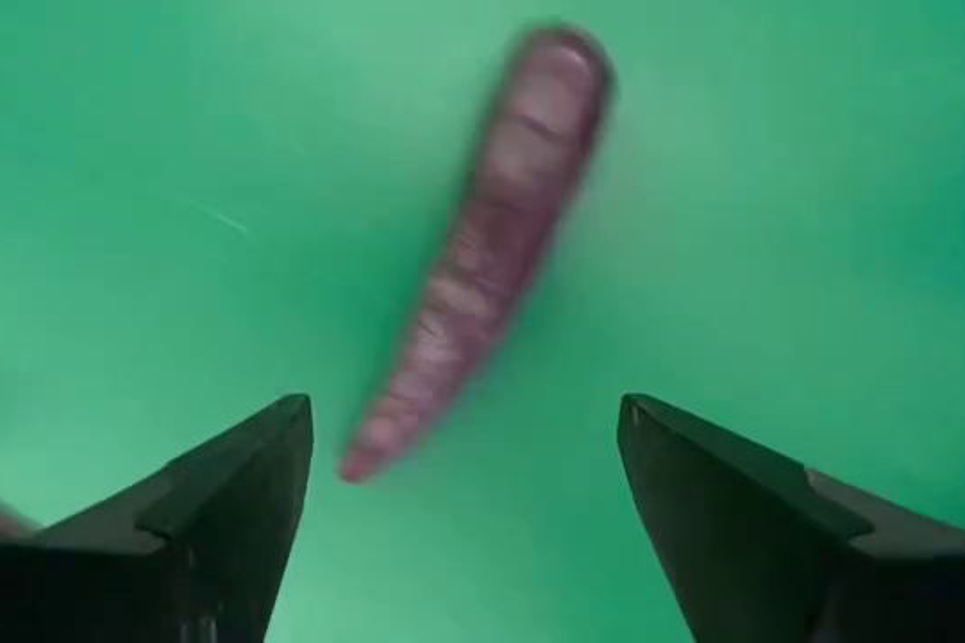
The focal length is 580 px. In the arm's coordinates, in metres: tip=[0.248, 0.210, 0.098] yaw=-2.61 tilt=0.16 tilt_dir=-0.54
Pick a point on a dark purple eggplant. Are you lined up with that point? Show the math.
Dark purple eggplant: at (492, 250)
Spot straight below the gripper: (469, 325)
Error right in the picture ≈ 0.007 m
Error up in the picture ≈ 0.024 m
Picture right, in the arm's axes = (cos(yaw), sin(yaw)) = (cos(-2.61), sin(-2.61)) = (-0.862, -0.507)
Picture up, in the arm's axes = (-sin(yaw), cos(yaw)) = (0.507, -0.862)
Move = error right · picture right + error up · picture up = 0.007 · (-0.862, -0.507) + 0.024 · (0.507, -0.862) = (0.006, -0.024) m
New position = tip + move = (0.248, 0.210) + (0.006, -0.024) = (0.254, 0.186) m
Distance to move = √(0.006² + (-0.024)²) = 0.025 m
Lined up (within 0.02 m)? 0.025 ≥ 0.02, so no
